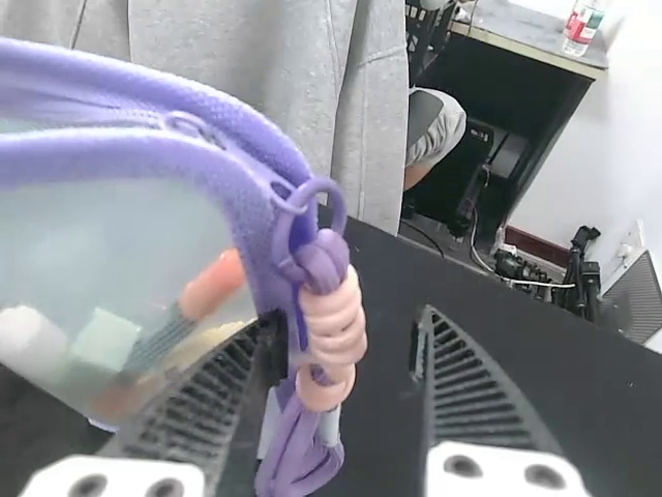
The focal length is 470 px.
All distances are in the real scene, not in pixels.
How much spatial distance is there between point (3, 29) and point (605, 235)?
1738 millimetres

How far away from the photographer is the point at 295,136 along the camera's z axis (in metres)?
0.494

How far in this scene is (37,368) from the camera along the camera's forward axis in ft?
0.581

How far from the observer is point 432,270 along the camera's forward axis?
1.217ft

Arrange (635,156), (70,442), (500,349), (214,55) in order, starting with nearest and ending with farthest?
(70,442) < (500,349) < (214,55) < (635,156)

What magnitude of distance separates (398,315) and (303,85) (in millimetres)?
269

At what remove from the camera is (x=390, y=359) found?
0.304 meters

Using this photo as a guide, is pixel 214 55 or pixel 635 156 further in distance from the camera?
pixel 635 156

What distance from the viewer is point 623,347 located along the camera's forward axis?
0.368 m

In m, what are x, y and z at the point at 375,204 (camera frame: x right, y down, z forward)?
(0.041, -0.049, 0.516)

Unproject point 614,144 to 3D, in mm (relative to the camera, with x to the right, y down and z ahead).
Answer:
(880, -333, 1494)

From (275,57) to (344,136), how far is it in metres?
0.104

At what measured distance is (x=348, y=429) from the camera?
26.6cm

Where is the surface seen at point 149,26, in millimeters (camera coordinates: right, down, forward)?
(-195, -229, 481)

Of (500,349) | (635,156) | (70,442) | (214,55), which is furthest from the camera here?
(635,156)

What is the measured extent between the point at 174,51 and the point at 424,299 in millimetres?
366

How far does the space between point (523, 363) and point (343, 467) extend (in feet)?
0.501

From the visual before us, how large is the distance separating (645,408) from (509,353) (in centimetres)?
10.3

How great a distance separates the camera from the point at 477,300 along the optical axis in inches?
14.16

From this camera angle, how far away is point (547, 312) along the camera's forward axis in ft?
1.220

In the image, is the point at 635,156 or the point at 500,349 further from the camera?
the point at 635,156

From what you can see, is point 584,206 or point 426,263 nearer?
point 426,263

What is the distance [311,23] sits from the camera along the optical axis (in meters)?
0.446
